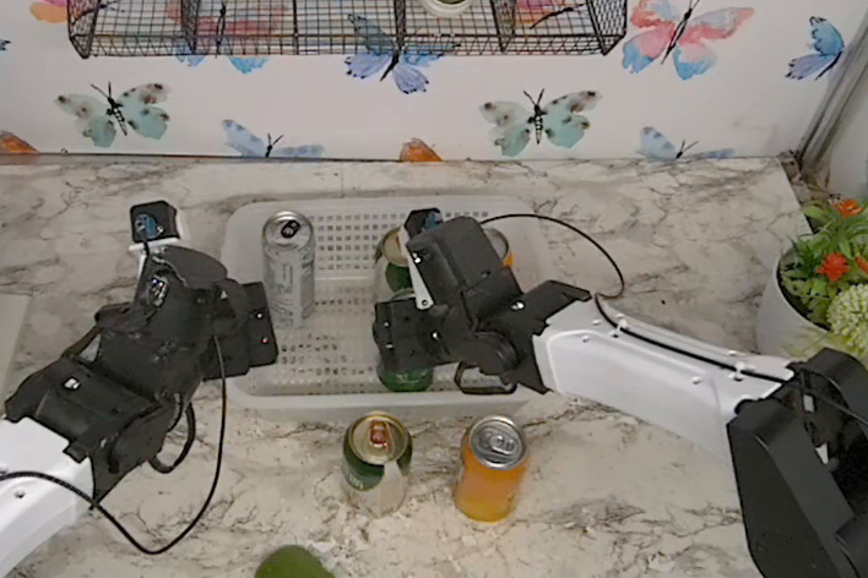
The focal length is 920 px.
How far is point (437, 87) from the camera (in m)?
1.175
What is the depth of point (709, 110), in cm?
119.3
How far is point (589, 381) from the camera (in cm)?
63.9
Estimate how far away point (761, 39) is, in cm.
112.1
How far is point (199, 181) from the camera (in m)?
1.224
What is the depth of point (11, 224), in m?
1.173
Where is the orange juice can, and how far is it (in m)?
(492, 451), 0.845 m
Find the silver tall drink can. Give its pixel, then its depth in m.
(288, 236), 0.959 m
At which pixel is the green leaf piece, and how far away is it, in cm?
(283, 574), 86.9 cm
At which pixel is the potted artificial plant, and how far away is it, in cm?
(844, 288), 91.0 cm
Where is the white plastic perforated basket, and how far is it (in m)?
(326, 363), 1.029 m
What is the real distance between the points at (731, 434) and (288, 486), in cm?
52.1
